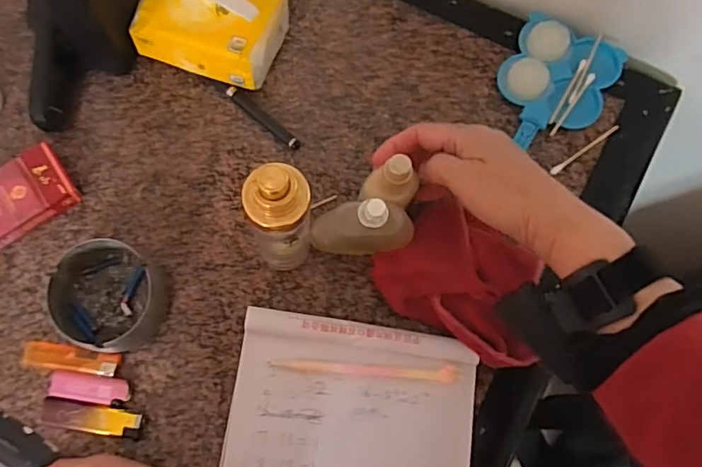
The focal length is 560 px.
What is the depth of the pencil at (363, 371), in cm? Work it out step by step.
Opposite edges: (272, 367), (458, 376)
Real size across the view ≈ 14.9 cm
Size in the image = √((458 − 272)² + (376 − 367)²) = 186 px
Depth = focal length × real size / size in the image = 560 × 14.9 / 186 = 44.9 cm
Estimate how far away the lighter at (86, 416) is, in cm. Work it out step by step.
Opposite edges: (42, 413), (142, 427)
Real size across the view ≈ 8.2 cm
Size in the image = √((142 − 42)² + (427 − 413)²) = 101 px
Depth = focal length × real size / size in the image = 560 × 8.2 / 101 = 45.5 cm
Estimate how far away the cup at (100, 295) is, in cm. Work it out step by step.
Opposite edges: (46, 297), (170, 296)
Real size across the view ≈ 10.2 cm
Size in the image = √((170 − 46)² + (297 − 296)²) = 124 px
Depth = focal length × real size / size in the image = 560 × 10.2 / 124 = 46.1 cm
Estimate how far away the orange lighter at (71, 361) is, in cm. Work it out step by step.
Opposite edges: (21, 353), (122, 363)
Real size across the view ≈ 8.4 cm
Size in the image = √((122 − 21)² + (363 − 353)²) = 101 px
Depth = focal length × real size / size in the image = 560 × 8.4 / 101 = 46.6 cm
